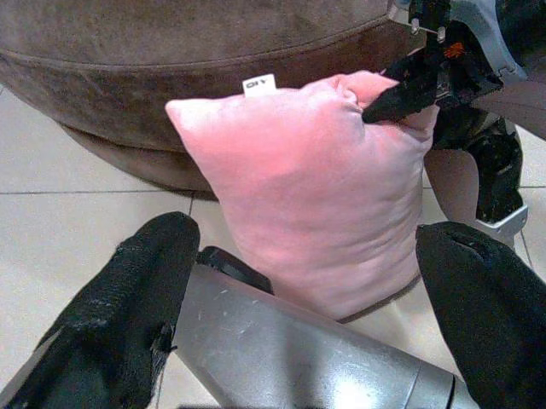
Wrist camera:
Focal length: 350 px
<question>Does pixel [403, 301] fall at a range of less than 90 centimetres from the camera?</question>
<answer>yes</answer>
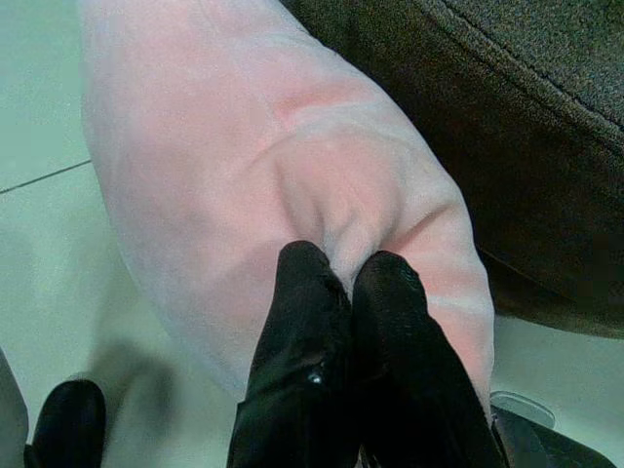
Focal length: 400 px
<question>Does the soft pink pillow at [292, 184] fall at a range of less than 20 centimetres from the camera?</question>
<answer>yes</answer>
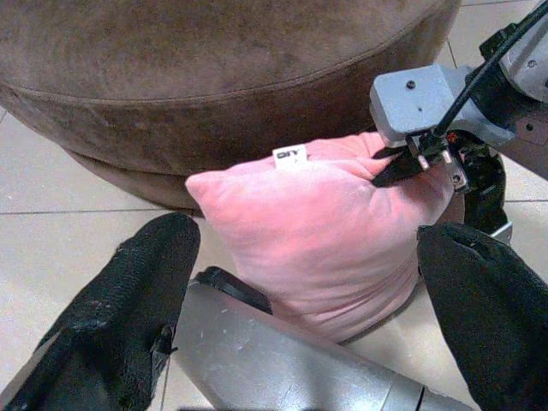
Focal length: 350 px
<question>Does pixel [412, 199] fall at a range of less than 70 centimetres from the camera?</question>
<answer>yes</answer>
